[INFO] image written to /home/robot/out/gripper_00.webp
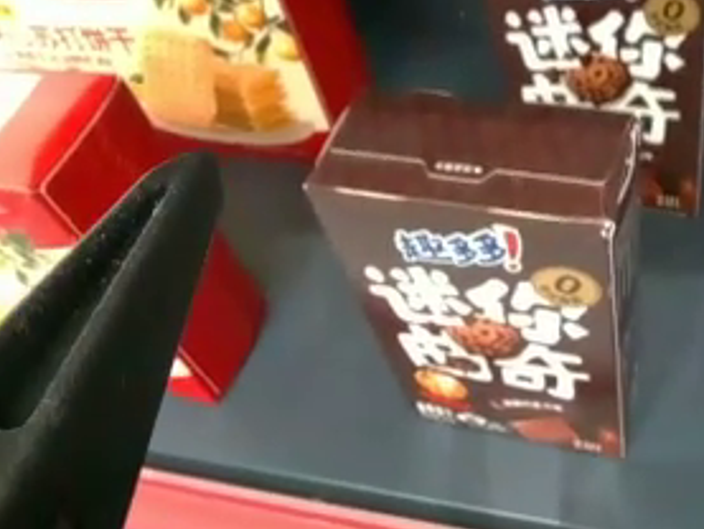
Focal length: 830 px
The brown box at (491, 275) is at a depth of 24.2 centimeters.
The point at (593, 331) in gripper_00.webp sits 24.9 centimeters from the camera.
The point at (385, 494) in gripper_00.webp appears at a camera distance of 34.3 centimeters.
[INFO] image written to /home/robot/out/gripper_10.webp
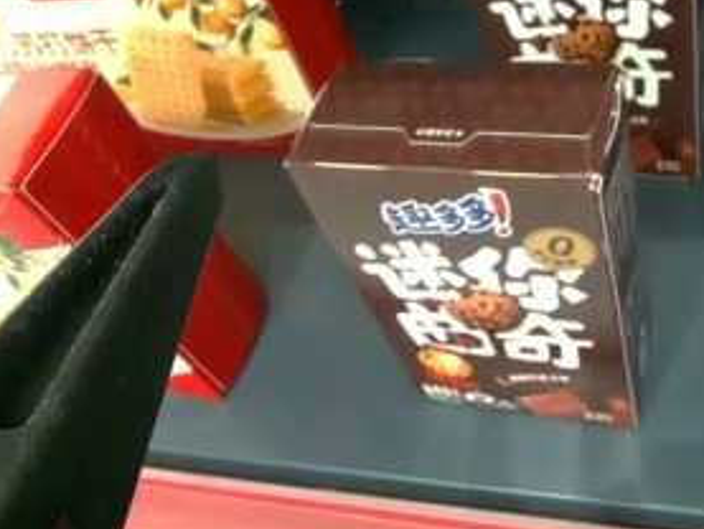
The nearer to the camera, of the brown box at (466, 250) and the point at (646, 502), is the brown box at (466, 250).
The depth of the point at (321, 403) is 36.9 centimeters.
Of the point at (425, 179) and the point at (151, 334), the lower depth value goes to the point at (151, 334).
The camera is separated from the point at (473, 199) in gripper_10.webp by 22.1 centimeters.
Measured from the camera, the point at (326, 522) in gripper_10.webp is 34.8 centimeters away.
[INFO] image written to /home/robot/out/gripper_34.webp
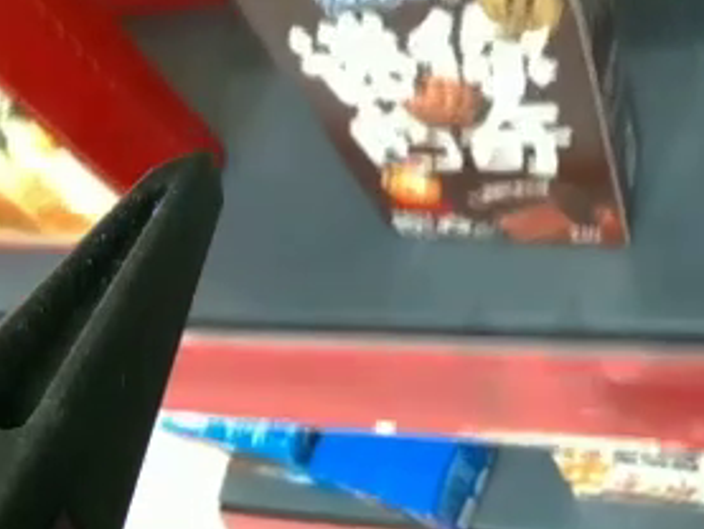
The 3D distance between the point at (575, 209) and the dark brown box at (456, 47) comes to 8.4 centimeters.
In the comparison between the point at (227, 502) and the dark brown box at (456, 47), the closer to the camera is the dark brown box at (456, 47).
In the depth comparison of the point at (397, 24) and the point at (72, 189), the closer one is the point at (397, 24).
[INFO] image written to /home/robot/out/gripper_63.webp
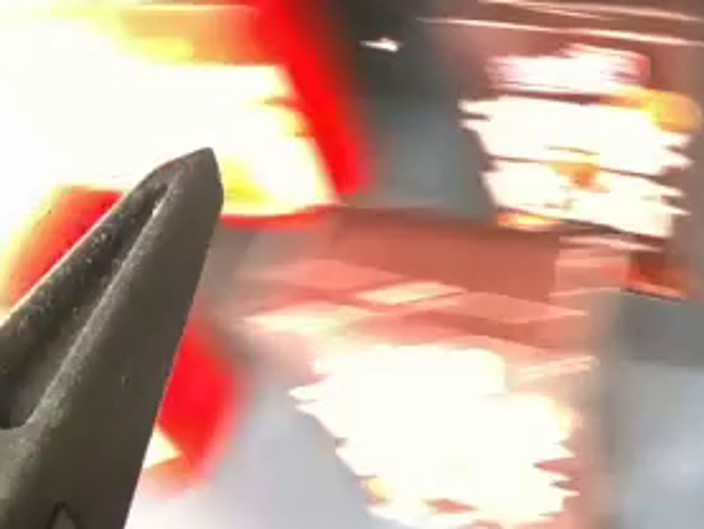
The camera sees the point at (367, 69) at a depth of 51.4 centimeters.
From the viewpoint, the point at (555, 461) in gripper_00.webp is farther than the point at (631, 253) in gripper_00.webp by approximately 8.2 centimeters.
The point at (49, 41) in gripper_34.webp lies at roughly 28.6 centimeters from the camera.
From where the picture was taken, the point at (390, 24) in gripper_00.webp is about 51.1 centimeters away.
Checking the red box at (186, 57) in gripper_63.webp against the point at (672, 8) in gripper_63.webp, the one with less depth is the point at (672, 8) in gripper_63.webp.
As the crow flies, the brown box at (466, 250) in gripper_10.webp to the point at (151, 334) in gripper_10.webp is 14.7 centimeters.
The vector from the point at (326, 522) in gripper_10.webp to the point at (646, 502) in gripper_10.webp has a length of 12.9 centimeters.
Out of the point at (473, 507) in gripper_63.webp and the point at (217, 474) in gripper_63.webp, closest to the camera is the point at (473, 507) in gripper_63.webp.
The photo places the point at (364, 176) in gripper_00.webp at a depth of 23.6 centimeters.
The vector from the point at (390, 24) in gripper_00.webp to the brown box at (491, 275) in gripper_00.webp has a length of 30.9 centimeters.
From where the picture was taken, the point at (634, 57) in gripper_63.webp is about 28.0 centimeters away.
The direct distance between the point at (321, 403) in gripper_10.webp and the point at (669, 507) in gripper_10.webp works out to 15.1 centimeters.
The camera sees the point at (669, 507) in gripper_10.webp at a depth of 29.3 centimeters.
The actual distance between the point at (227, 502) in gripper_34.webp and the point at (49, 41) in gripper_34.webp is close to 56.5 centimeters.
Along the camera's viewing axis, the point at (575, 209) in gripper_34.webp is 27.0 centimeters out.
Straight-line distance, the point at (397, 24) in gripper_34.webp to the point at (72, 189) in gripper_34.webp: 16.2 centimeters.
